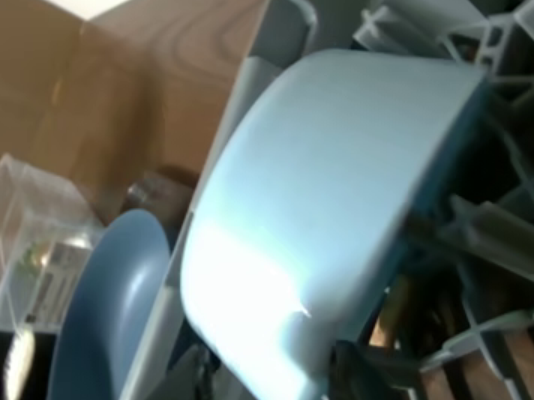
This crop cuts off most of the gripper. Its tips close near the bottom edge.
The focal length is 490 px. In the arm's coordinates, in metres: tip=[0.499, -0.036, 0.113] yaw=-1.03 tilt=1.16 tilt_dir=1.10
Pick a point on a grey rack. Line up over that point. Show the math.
Grey rack: at (492, 3)
Going straight down, the gripper lands at: (299, 388)
Offset right in the image ≈ 0.028 m
Offset up in the image ≈ 0.153 m
Image right, in the arm's axes = (cos(yaw), sin(yaw)) = (cos(-1.03), sin(-1.03)) = (0.515, -0.857)
Image up, in the arm's axes = (-sin(yaw), cos(yaw)) = (0.857, 0.515)
Move = offset right × image right + offset up × image up = 0.028 × (0.515, -0.857) + 0.153 × (0.857, 0.515) = (0.146, 0.055) m
Target = tip + move = (0.499, -0.036) + (0.146, 0.055) = (0.645, 0.019) m
Length of the move = √(0.146² + 0.055²) = 0.156 m
Lined up already (within 0.02 m)? 0.156 ≥ 0.02, so no
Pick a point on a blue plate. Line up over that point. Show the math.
Blue plate: at (129, 261)
Going straight down, the gripper lands at: (299, 388)
Offset right in the image ≈ -0.295 m
Offset up in the image ≈ 0.129 m
Image right, in the arm's axes = (cos(yaw), sin(yaw)) = (cos(-1.03), sin(-1.03)) = (0.515, -0.857)
Image up, in the arm's axes = (-sin(yaw), cos(yaw)) = (0.857, 0.515)
Move = offset right × image right + offset up × image up = -0.295 × (0.515, -0.857) + 0.129 × (0.857, 0.515) = (-0.041, 0.319) m
Target = tip + move = (0.499, -0.036) + (-0.041, 0.319) = (0.458, 0.283) m
Length of the move = √((-0.041)² + 0.319²) = 0.322 m
Lined up already (within 0.02 m)? 0.322 ≥ 0.02, so no
